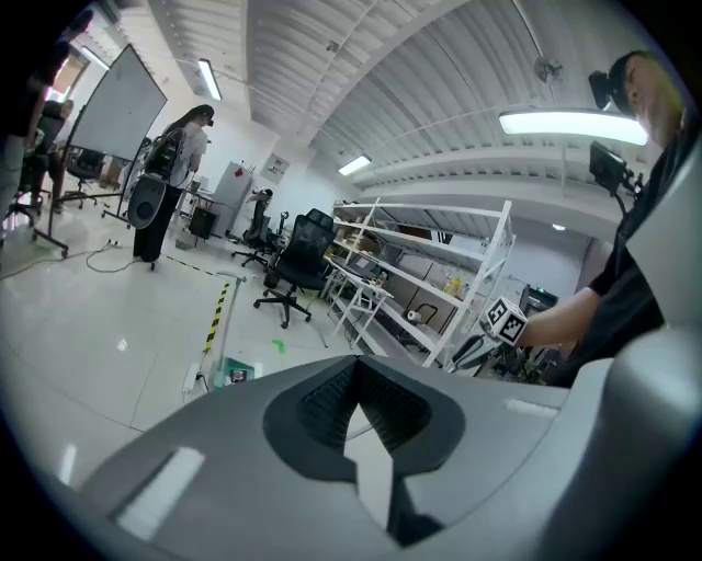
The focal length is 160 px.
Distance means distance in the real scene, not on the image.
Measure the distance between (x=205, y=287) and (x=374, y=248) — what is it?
8.249 feet

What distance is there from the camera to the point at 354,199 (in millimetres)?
4511

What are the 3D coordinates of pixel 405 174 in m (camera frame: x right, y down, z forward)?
(1.090, -2.131, 3.040)

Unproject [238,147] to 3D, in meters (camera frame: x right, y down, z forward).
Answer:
(-2.542, -2.898, 2.684)

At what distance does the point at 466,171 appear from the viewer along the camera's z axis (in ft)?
6.60

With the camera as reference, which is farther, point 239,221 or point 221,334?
point 239,221

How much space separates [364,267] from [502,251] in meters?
1.50

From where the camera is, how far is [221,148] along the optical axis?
98.27 inches

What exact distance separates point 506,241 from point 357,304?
1653mm

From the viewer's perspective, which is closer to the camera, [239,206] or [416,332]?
[416,332]

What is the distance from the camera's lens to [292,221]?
3.78 metres

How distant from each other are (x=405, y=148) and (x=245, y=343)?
338.6cm

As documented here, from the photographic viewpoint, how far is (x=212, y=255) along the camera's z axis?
1.99 metres

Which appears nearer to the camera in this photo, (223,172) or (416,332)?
(416,332)

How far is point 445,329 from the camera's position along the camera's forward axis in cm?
268.0

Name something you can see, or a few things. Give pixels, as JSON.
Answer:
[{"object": "ceiling tubes", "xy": [570, 124]}]

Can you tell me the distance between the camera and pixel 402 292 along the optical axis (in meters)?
3.71

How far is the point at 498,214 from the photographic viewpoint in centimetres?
109.2
